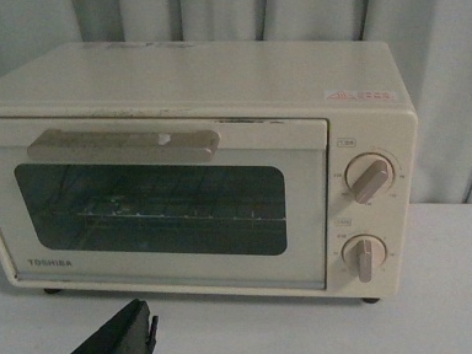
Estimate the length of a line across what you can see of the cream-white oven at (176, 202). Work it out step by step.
Real size ≈ 24.6 cm
Opposite edges: (174, 292), (181, 44)
Apparent size = √((181 − 174)² + (292 − 44)²) = 248 px
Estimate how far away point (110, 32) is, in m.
0.53
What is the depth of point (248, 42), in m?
0.52
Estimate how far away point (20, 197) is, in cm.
40.4
